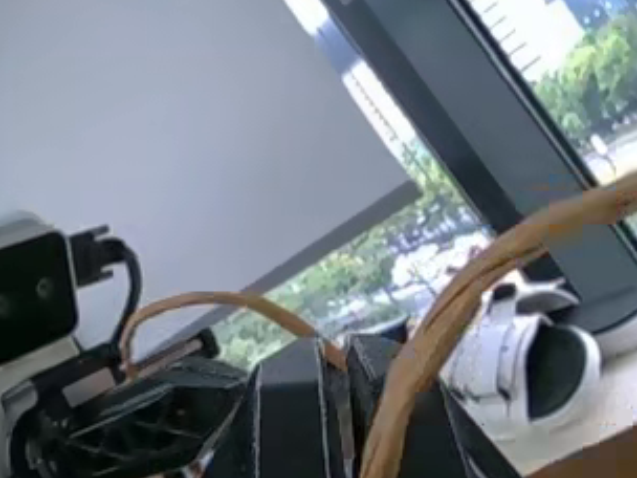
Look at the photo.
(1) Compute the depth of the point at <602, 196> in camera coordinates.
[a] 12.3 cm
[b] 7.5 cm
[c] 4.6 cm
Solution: b
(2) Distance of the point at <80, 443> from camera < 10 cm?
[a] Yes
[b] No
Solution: b
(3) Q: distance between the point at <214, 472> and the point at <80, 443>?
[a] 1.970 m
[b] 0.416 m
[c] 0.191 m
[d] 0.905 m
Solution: c
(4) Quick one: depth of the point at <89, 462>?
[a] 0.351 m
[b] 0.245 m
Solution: b
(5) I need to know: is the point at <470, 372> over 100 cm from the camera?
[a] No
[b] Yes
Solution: a
